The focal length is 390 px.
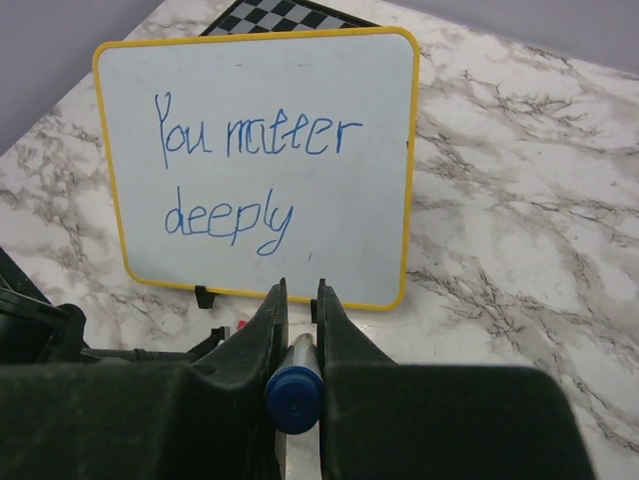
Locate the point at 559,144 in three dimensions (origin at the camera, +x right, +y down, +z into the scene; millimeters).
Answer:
(301, -123, 492)

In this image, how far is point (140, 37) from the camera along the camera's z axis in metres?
0.780

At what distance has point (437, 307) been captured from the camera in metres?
0.442

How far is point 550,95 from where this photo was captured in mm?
524

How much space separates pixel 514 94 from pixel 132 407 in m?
0.616

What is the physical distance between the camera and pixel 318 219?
0.416 meters

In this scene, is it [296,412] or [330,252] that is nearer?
[296,412]

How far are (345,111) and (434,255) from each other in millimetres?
202

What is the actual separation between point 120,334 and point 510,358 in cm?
47.6

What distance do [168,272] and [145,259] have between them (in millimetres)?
34

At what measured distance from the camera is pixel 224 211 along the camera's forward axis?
441 millimetres

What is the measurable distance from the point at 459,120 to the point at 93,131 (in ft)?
2.028

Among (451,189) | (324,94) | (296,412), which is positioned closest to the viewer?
(296,412)

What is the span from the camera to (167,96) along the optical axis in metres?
0.416

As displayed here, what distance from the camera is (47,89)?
2.471 ft

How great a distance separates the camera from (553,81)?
532 millimetres

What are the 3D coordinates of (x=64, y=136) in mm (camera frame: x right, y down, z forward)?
(-469, -192, 705)

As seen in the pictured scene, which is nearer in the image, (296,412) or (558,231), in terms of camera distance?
(296,412)

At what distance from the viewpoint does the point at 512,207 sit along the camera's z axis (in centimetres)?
47.1

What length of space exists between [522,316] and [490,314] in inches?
1.27

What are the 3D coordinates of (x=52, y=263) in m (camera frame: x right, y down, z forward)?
(-0.410, 0.032, 0.590)

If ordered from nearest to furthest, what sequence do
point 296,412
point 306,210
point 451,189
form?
point 296,412 → point 306,210 → point 451,189

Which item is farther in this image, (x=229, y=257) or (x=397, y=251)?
(x=229, y=257)
